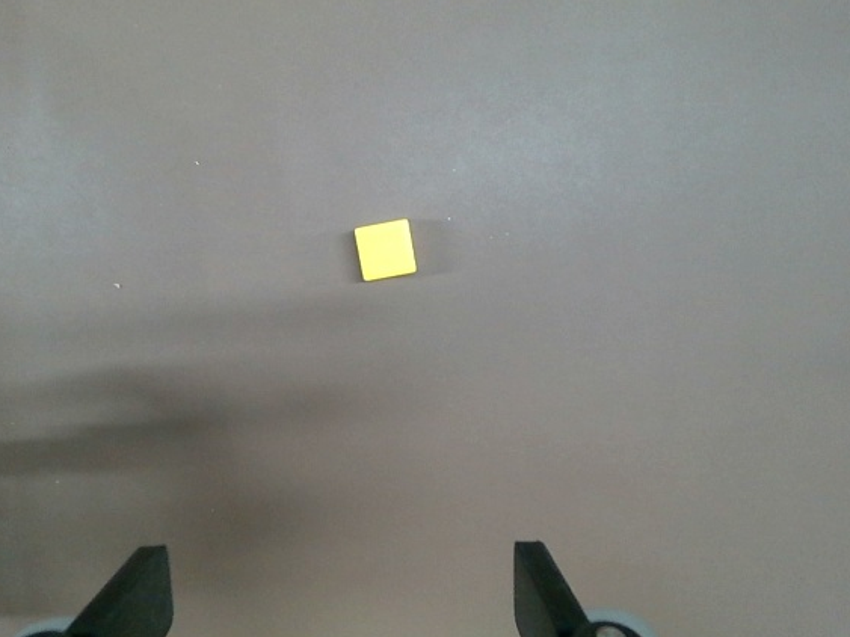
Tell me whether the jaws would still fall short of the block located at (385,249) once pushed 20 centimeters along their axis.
Yes
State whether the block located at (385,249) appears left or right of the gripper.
Aligning the TCP with the block located at (385,249) requires a shift to the right.
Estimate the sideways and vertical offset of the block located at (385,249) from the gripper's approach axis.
In the gripper's own frame, pointing the fingers straight at the block located at (385,249) calls for a shift of 1.9 centimeters right and 9.9 centimeters up.
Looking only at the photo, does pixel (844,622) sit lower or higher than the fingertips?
Pixel (844,622) is lower in the photo.
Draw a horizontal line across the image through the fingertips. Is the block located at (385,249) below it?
No.
